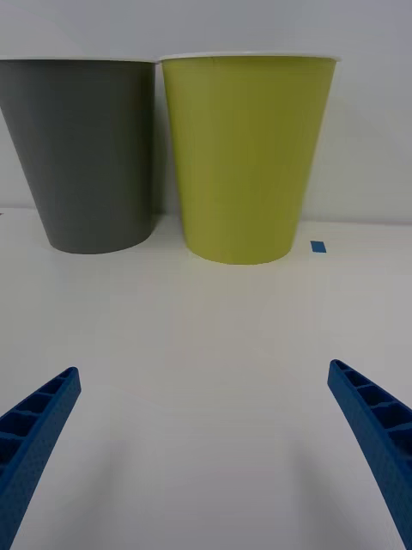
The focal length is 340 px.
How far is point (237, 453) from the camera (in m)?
0.216
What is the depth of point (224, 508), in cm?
18.8
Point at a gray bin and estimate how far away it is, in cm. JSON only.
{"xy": [90, 155], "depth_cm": 38.9}
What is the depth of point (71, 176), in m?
0.399
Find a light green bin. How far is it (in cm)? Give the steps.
Position in the image: (245, 155)
Edges: (248, 56), (248, 264)
Size in the image = 264 - 56 = 208 px
True size: about 22.6 cm
Depth = focal length * true size / size in the image = 340 * 22.6 / 208 = 36.9 cm
